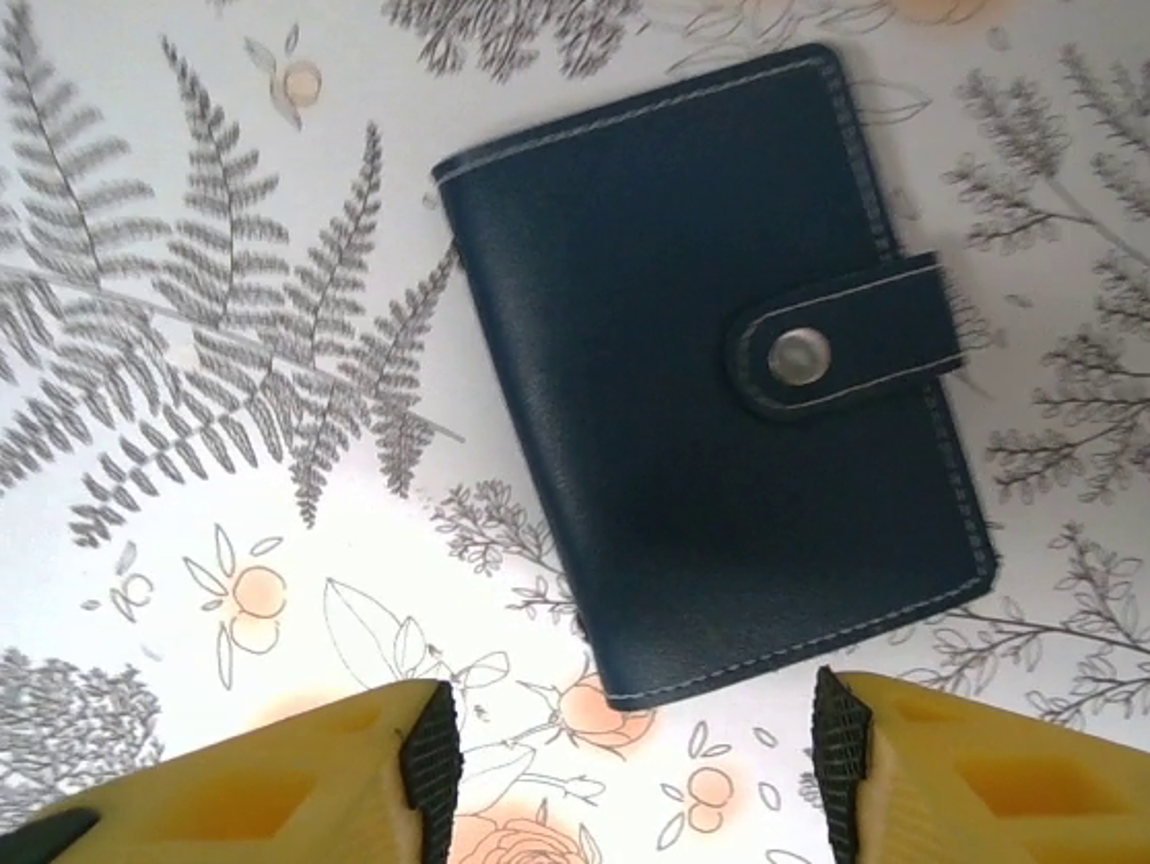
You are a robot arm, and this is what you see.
[request] What's the straight distance from the card holder at (720, 343) over to the metal snap stud at (798, 355)?
[reply] 14 millimeters.
[request] What's the depth to the card holder at (720, 343)?
[reply] 143 millimeters.
[request] Let me know whether the card holder at (720, 343) exceeds 200 millimeters in width. Answer yes or no.
[reply] No.
